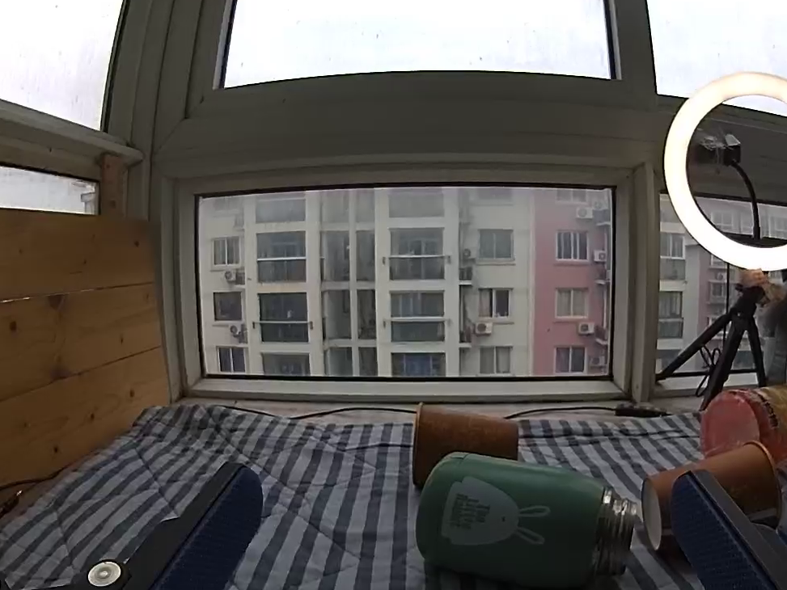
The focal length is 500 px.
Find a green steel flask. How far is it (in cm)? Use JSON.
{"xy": [497, 518], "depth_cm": 26.0}
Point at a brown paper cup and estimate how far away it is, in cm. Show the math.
Position in the image: (444, 434)
Opposite edges: (412, 445), (516, 451)
Apparent span = √((516 - 412)² + (451 - 445)²) = 104 px
Real span ≈ 8.4 cm
Depth = focal length × real span / apparent span = 500 × 8.4 / 104 = 40.4 cm
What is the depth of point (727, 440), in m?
0.387
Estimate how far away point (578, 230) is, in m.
0.712
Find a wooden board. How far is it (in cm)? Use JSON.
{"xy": [44, 354], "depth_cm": 37.5}
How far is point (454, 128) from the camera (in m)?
0.622
